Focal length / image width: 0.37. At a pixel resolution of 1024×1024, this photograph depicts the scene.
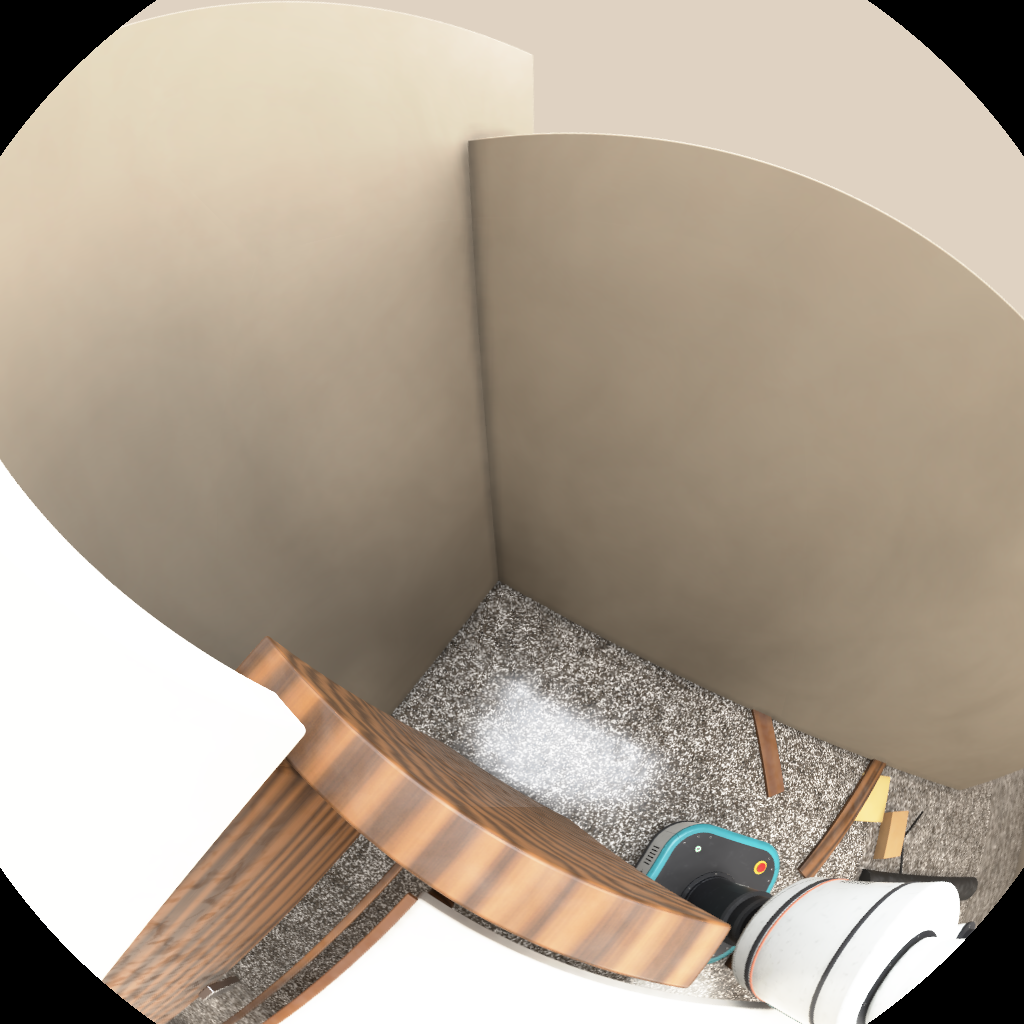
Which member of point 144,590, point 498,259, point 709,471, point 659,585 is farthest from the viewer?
point 659,585

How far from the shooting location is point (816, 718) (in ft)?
2.957

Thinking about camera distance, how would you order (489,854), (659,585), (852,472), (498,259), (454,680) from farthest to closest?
(454,680), (659,585), (498,259), (852,472), (489,854)

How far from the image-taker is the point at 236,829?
16.9 centimetres

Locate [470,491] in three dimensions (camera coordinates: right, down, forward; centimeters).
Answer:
(-11.3, -5.6, 101.5)

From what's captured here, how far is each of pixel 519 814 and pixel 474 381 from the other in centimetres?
82.1

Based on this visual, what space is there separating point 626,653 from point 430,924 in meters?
1.148

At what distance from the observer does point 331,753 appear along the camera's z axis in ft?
0.776

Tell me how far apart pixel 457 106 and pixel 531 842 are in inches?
38.27

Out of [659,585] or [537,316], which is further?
[659,585]

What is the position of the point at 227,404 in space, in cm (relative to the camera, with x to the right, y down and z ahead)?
(-35.6, -13.4, 36.3)

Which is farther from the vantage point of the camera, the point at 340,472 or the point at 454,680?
the point at 454,680

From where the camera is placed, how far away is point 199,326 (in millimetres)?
283

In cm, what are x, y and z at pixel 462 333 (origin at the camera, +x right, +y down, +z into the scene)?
(-10.0, -36.1, 69.7)

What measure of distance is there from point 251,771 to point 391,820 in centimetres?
12.1

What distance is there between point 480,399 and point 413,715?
1072 mm

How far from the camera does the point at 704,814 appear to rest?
0.879 m

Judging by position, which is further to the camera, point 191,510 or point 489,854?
point 191,510

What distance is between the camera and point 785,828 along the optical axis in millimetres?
765

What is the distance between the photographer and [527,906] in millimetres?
162

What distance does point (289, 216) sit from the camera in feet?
0.984

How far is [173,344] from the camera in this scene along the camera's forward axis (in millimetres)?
265

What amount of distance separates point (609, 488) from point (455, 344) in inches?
18.10
